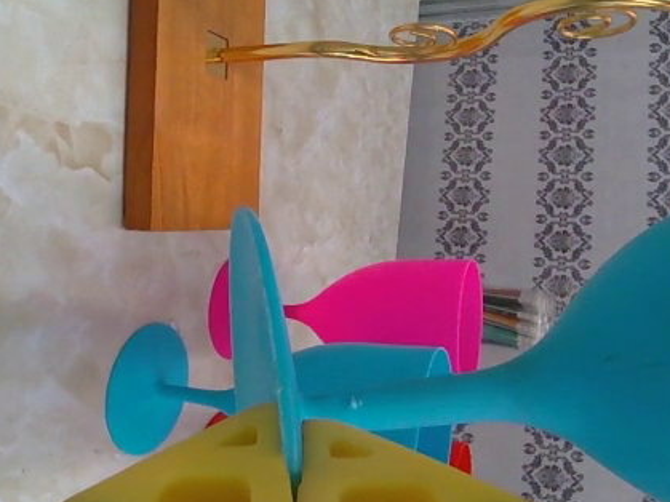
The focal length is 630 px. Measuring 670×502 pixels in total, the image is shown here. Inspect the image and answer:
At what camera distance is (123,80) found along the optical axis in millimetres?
325

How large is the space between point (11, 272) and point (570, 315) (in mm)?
235

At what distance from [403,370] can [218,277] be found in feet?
0.600

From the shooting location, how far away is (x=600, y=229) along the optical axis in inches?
33.09

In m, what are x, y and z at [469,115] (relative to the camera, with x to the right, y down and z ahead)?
(0.196, -0.198, 0.927)

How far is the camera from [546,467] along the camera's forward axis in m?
0.813

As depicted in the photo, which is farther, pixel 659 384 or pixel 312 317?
pixel 312 317

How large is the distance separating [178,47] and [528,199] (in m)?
0.647

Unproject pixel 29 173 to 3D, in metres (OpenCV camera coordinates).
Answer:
(-0.137, -0.035, 0.271)

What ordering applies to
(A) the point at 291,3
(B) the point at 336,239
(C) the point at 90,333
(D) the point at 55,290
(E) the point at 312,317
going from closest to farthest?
(D) the point at 55,290
(C) the point at 90,333
(E) the point at 312,317
(A) the point at 291,3
(B) the point at 336,239

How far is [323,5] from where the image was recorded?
0.577 metres

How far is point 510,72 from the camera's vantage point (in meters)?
0.917

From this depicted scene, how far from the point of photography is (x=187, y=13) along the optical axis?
34.2 centimetres

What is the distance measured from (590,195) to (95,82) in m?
0.713

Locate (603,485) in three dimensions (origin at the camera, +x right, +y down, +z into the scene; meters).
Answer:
(0.321, 0.280, 0.789)

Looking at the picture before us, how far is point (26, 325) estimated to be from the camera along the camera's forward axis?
27.5cm

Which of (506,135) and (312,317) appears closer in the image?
(312,317)

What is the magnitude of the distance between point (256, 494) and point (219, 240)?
36.8 centimetres

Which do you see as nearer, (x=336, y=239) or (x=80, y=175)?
(x=80, y=175)

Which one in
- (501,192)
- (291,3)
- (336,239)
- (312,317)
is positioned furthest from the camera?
(501,192)

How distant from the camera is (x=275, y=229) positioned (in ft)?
1.663

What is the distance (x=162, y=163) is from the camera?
0.329 meters

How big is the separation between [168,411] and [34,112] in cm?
19.4
